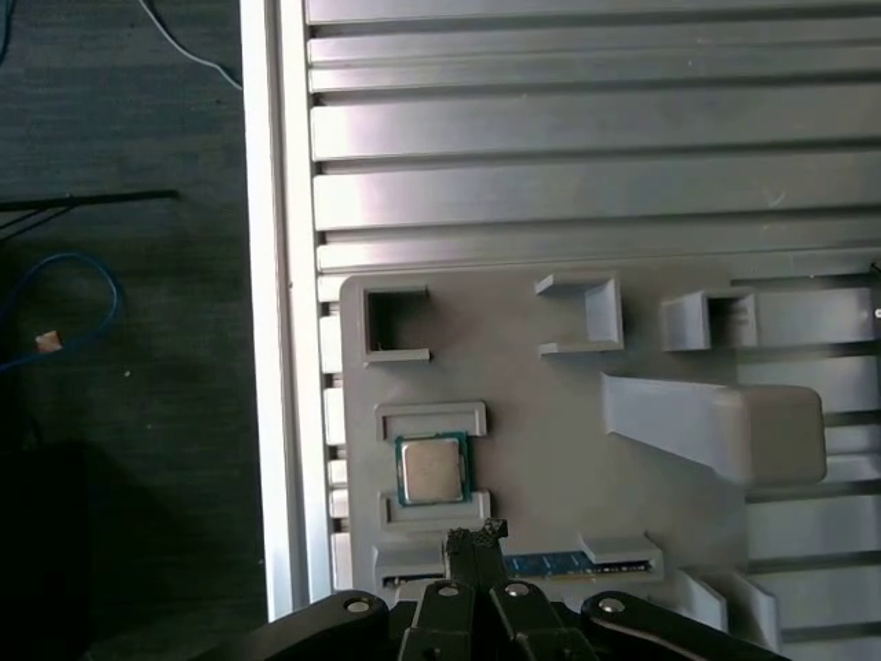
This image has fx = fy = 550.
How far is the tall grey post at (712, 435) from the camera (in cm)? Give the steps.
Actual size ≈ 2.8 cm
Edge pixels: (711, 469), (716, 384)
Apparent size = sqrt((716 - 711)^2 + (469 - 384)^2) = 85 px
Depth = focal length * actual size / apparent size = 550 * 2.8 / 85 = 18.1 cm
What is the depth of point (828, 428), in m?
0.31
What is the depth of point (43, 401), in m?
1.13
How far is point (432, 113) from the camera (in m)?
0.31
